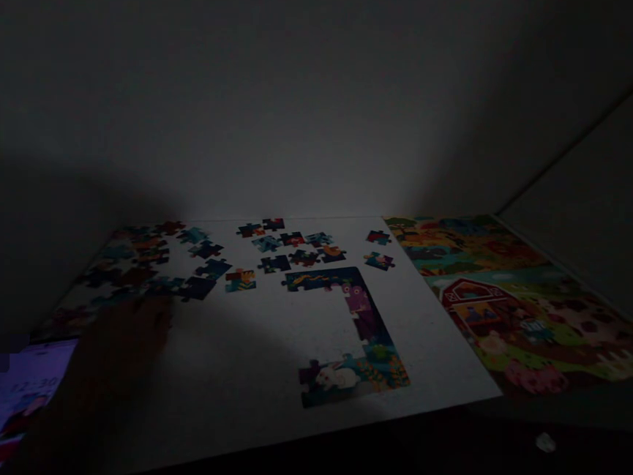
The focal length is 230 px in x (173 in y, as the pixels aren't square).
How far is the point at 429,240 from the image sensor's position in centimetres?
50.2

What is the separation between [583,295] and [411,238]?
341 millimetres

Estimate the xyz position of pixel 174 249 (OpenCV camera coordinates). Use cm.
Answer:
(-26.4, 3.1, 43.9)

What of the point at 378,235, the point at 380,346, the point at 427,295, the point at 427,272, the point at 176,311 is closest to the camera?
the point at 380,346

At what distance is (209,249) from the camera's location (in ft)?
1.453

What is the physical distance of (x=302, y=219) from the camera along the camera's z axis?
53.5 centimetres

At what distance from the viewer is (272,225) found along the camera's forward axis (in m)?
0.513

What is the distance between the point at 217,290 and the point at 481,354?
1.336ft

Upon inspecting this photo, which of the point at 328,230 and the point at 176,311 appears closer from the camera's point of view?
the point at 176,311

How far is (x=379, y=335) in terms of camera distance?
315 mm

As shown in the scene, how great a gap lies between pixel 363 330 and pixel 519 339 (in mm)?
239

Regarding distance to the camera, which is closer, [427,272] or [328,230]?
[427,272]

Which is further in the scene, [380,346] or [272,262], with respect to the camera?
[272,262]

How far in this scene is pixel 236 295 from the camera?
0.363 meters

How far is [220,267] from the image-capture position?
0.408m

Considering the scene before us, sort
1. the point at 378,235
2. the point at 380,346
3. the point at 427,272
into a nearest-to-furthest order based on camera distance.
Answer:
1. the point at 380,346
2. the point at 427,272
3. the point at 378,235

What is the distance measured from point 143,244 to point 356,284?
16.12 inches

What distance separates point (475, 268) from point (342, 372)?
364mm

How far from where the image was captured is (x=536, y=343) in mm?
318

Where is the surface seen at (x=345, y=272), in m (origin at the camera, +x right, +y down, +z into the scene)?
(0.052, 0.085, 0.410)

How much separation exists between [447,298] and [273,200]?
438mm

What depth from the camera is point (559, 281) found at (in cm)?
42.8

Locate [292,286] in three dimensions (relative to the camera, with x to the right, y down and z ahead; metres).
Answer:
(-0.040, 0.109, 0.380)
